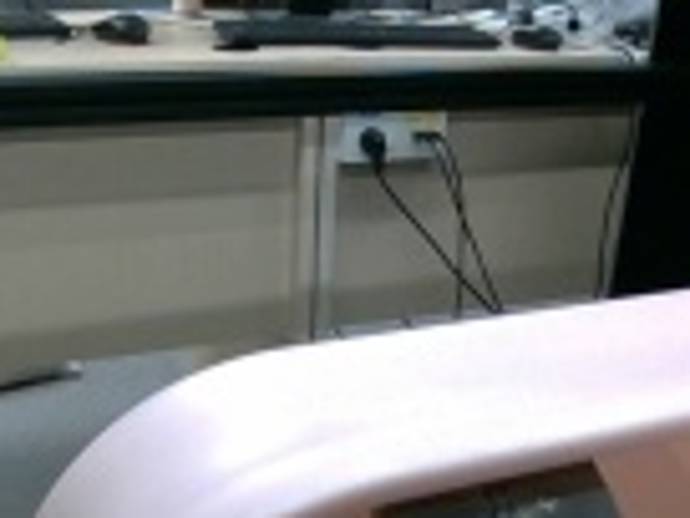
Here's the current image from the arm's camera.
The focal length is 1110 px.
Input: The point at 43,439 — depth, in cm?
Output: 204.7 cm.
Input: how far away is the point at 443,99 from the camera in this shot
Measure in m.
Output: 1.169 m.
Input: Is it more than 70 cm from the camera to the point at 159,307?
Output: Yes.
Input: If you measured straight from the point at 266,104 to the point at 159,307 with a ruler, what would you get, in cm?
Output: 63.6 cm.
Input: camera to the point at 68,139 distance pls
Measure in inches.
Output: 58.6 in.
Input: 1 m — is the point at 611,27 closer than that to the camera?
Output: No.
